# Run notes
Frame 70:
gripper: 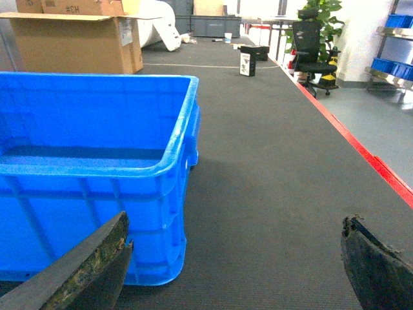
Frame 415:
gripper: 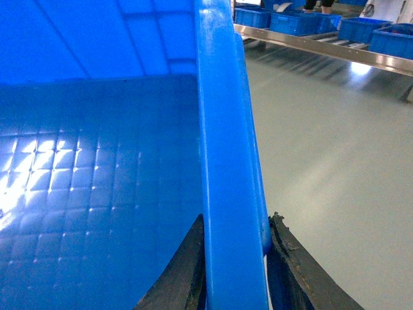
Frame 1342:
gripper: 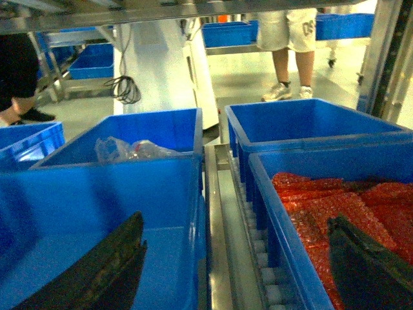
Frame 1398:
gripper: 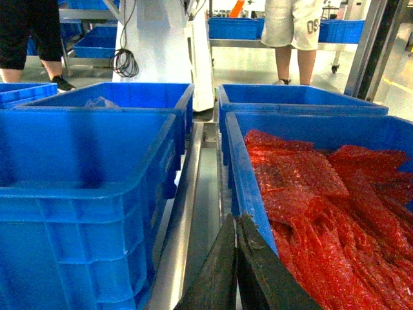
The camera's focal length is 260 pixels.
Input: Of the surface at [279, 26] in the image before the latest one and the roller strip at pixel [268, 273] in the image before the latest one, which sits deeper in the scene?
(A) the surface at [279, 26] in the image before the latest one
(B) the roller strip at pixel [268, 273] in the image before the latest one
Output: A
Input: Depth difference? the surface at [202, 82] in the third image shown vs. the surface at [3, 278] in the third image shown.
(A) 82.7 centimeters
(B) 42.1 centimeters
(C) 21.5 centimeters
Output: A
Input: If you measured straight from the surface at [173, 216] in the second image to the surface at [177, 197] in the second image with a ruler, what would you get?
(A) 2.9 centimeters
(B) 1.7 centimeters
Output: B
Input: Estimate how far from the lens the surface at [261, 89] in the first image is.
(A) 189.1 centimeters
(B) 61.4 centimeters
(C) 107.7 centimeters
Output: C
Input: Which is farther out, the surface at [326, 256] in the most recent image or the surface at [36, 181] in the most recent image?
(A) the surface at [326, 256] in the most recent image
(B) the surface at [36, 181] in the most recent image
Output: B
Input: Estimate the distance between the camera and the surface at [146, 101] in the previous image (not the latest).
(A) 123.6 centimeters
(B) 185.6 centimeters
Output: A
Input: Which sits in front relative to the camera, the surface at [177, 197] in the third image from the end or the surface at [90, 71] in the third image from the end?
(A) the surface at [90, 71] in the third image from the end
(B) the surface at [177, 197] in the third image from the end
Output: B
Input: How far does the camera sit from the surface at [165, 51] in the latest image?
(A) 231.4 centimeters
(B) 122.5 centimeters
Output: B
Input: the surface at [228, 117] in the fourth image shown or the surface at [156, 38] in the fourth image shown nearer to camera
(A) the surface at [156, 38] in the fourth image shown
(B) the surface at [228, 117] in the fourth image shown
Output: B
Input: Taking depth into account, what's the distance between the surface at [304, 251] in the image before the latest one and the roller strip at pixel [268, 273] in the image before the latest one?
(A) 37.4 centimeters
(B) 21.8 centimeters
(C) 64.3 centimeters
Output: B
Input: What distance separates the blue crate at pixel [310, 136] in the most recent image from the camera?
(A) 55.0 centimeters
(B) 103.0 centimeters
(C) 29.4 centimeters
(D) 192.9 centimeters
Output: A
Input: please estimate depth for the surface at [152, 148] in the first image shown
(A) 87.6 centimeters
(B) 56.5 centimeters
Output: B
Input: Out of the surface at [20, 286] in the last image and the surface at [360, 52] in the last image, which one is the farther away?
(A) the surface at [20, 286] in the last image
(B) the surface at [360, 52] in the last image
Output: B
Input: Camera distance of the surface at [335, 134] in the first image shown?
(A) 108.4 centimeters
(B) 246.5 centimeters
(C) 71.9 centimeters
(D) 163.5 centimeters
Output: C
